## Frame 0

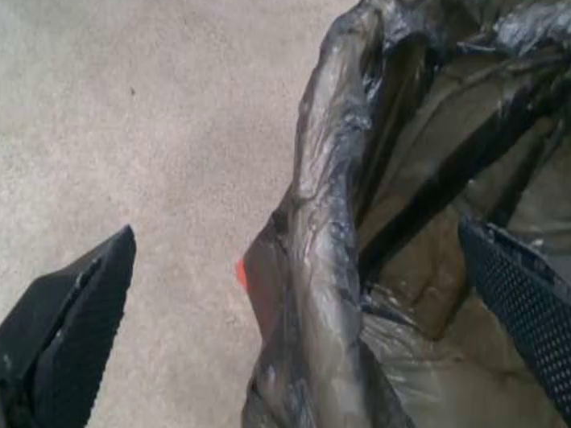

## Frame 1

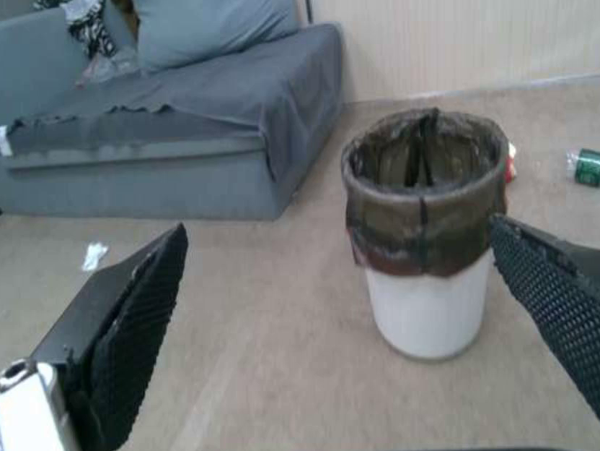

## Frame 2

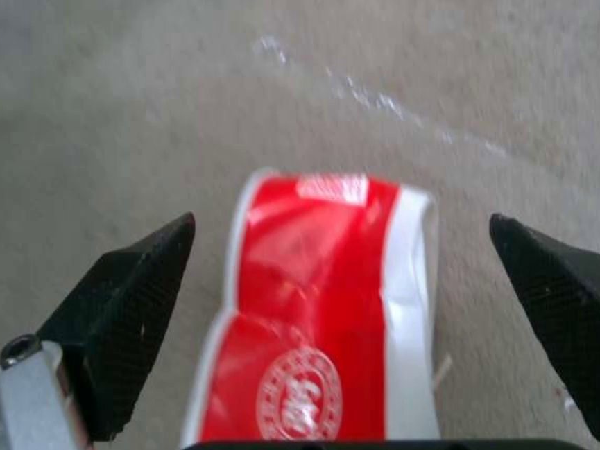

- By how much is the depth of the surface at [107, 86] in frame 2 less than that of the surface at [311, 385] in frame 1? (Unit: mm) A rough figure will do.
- 244 mm
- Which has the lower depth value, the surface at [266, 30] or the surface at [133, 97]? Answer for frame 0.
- The surface at [133, 97]
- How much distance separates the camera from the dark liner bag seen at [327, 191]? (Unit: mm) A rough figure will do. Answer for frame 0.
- 116 mm
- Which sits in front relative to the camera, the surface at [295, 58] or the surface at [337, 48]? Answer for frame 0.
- The surface at [337, 48]
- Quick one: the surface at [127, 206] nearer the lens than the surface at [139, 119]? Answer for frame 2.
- Yes
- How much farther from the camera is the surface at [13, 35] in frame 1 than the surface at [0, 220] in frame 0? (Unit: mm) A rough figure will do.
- 1102 mm
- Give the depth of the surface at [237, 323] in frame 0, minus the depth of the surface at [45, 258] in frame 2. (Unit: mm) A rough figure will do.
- 73 mm
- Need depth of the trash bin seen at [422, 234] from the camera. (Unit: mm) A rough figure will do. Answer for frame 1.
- 489 mm
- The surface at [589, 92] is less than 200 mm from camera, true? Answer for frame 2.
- No
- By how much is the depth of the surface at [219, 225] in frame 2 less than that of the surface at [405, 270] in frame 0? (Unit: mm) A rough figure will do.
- 83 mm
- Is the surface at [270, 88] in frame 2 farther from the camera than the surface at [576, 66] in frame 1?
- No
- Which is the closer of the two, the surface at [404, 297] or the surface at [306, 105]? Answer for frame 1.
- The surface at [404, 297]
